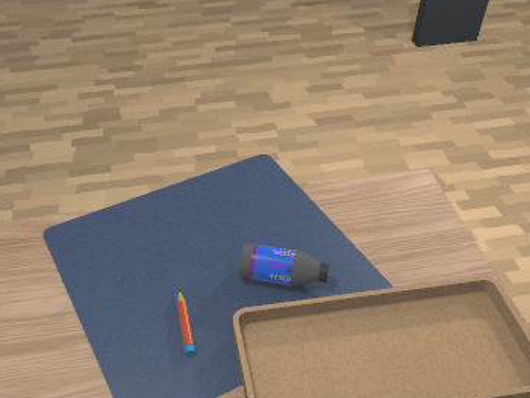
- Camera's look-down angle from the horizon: 42°
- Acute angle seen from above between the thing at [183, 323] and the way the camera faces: 15°
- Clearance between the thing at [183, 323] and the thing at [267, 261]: 9.1 cm
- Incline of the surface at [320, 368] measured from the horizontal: 0°
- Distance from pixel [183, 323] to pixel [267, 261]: 15.3 cm
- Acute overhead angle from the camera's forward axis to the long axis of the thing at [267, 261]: 81°
